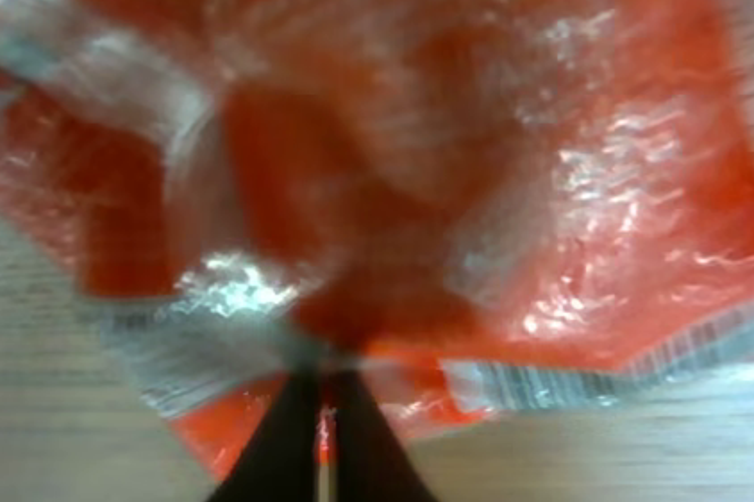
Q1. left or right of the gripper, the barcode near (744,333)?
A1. right

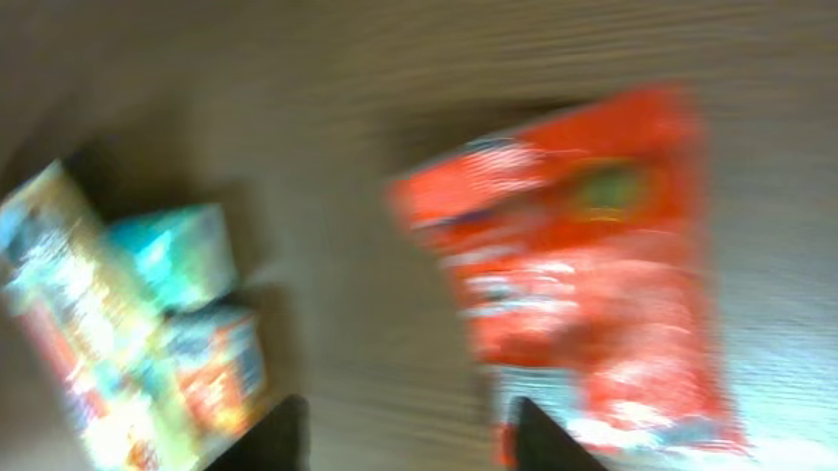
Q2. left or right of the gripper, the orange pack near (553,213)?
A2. right

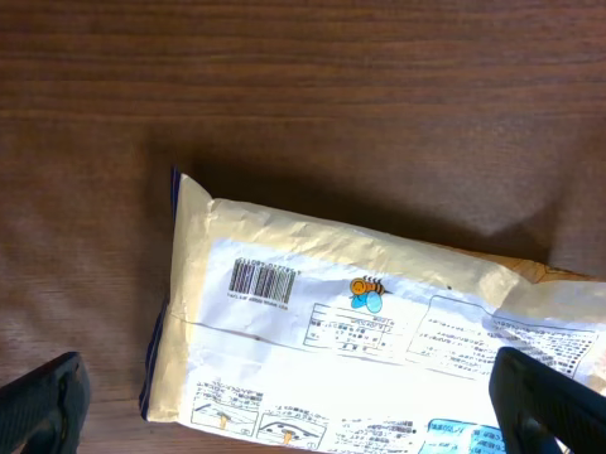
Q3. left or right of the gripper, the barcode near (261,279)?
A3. left

